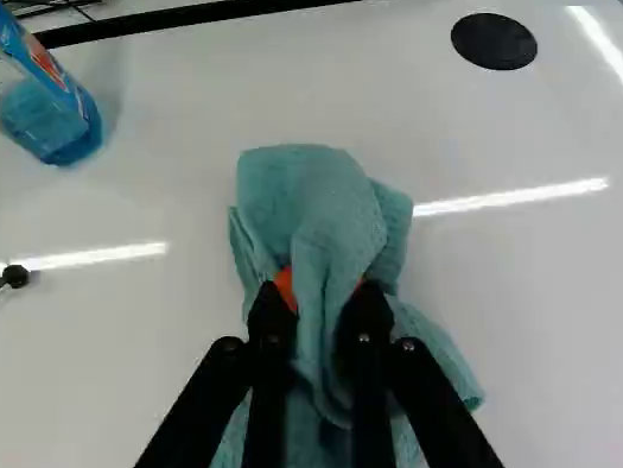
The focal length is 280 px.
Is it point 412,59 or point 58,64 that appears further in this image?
point 412,59

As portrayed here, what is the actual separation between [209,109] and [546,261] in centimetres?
31.9

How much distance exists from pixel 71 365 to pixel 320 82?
313mm

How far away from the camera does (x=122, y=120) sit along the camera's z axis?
27.5 cm

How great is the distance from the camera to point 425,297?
8.12 inches

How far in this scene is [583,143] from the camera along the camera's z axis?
246 millimetres

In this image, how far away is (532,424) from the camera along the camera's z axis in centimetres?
17.6

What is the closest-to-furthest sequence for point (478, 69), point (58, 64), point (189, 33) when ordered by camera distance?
point (58, 64) < point (478, 69) < point (189, 33)

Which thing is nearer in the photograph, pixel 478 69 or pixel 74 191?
pixel 74 191

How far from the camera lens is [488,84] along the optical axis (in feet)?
0.90

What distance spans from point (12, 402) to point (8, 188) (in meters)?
0.18

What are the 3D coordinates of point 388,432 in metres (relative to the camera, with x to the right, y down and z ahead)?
(0.025, 0.065, 0.093)

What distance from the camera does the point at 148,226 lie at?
9.25 inches

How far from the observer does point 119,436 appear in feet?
0.60

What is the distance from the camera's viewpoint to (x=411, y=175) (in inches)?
9.53

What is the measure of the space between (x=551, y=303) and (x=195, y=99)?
35.2 centimetres

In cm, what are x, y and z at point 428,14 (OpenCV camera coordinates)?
(13.4, -25.1, 31.1)

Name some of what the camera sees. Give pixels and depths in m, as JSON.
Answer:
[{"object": "white tabletop", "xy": [591, 321], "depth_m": 0.195}]
